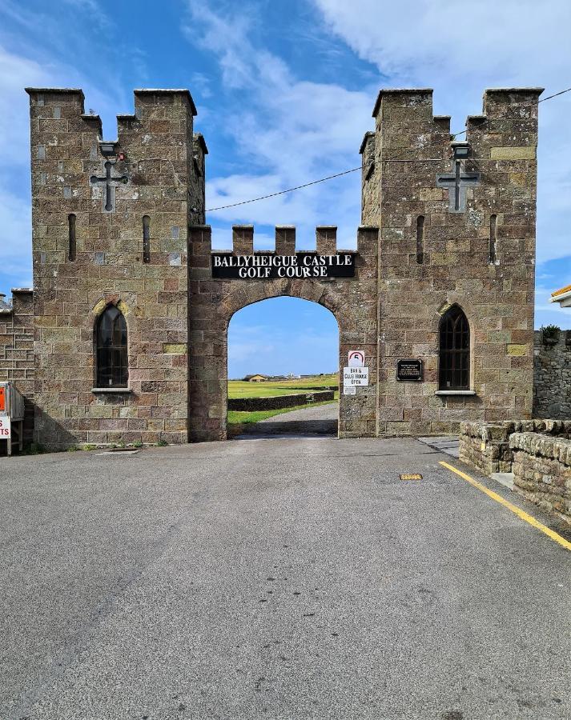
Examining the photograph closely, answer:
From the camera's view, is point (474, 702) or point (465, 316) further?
point (465, 316)

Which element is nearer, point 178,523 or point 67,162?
point 178,523

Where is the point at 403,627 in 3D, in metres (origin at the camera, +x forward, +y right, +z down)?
(3.81, 0.89, 2.02)

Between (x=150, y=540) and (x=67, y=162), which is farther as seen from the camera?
(x=67, y=162)

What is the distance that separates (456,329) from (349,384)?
327 centimetres

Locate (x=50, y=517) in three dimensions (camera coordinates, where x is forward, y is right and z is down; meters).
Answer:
(6.85, -3.18, 2.13)

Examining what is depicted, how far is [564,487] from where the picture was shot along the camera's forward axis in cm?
613

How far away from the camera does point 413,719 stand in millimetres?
2854

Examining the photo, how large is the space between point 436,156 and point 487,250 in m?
2.84

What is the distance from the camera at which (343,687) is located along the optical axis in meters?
3.13

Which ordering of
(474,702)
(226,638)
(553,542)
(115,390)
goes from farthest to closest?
(115,390) → (553,542) → (226,638) → (474,702)

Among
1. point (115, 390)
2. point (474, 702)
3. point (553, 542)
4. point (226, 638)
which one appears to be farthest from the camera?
point (115, 390)

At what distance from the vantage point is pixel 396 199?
44.1 feet

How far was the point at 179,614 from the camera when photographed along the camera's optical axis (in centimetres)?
405

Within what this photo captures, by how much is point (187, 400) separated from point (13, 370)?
4.74 m

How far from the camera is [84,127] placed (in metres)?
13.4

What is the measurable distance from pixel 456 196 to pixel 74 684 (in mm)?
13425

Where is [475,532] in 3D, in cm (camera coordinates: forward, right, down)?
(590, 222, 202)

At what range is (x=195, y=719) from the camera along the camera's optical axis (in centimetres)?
287

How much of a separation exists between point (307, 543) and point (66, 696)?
2.98 metres

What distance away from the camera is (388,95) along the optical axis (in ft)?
43.9

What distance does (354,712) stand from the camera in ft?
9.57

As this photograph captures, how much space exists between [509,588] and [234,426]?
503 inches
